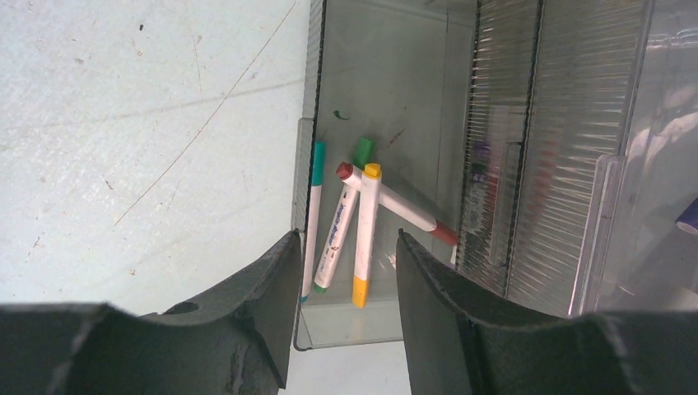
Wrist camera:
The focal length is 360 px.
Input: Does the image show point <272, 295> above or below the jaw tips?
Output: Below.
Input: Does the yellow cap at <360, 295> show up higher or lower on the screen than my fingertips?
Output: Lower.
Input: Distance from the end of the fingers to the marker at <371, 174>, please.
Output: 3.5 inches.
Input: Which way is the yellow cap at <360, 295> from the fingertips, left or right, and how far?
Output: 0.3 inches right.
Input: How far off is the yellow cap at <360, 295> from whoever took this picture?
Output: 11.1 inches.
